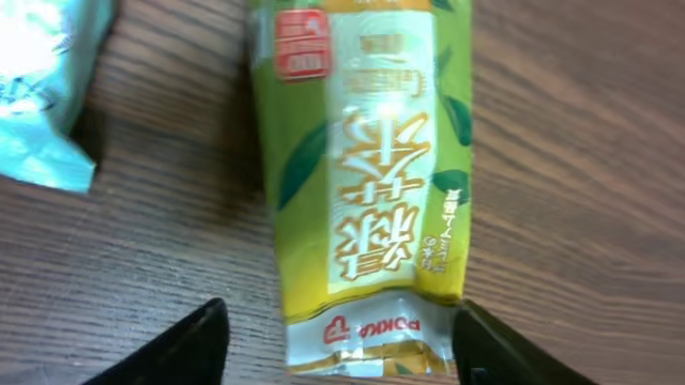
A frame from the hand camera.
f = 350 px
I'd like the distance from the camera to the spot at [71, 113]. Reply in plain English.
The spot at [71, 113] has a depth from the camera of 9.8cm.
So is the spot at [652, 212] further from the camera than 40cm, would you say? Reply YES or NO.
NO
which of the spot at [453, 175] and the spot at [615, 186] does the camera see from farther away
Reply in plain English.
Of the spot at [453, 175] and the spot at [615, 186], the one sitting further away is the spot at [615, 186].
